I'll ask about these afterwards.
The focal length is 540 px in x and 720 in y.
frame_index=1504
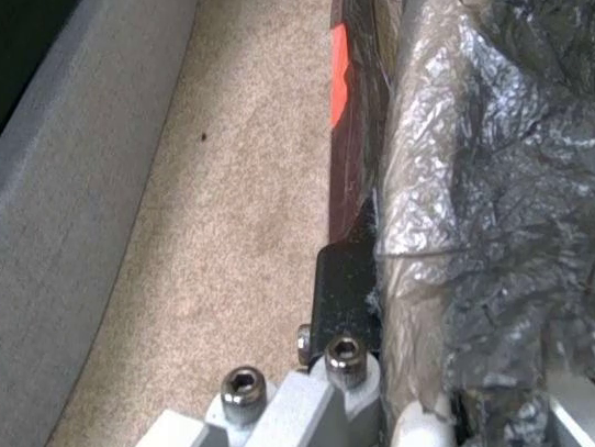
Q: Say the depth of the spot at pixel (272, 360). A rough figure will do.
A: 564 mm
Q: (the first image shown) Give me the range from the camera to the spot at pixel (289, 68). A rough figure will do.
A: 779 mm
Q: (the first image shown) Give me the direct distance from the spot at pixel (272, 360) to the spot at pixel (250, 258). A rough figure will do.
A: 108 mm
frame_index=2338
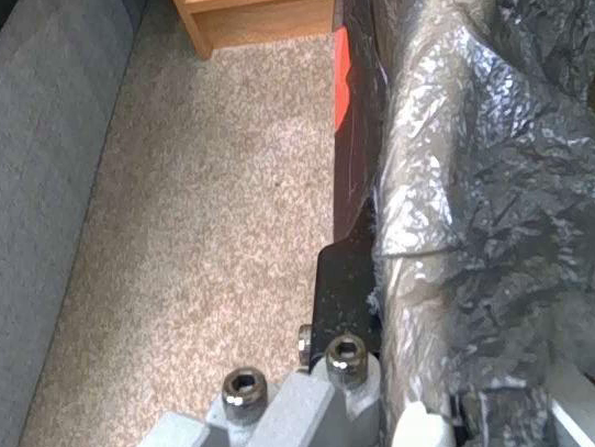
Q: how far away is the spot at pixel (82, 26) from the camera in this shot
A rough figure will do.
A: 631 mm
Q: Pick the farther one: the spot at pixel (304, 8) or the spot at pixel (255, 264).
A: the spot at pixel (304, 8)
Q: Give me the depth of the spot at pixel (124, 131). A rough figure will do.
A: 671 mm
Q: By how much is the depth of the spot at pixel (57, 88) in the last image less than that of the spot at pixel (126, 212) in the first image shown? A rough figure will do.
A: 119 mm
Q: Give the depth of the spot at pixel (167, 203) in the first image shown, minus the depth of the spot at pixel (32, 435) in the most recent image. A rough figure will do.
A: 193 mm
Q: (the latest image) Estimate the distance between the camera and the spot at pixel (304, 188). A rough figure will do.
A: 554 mm
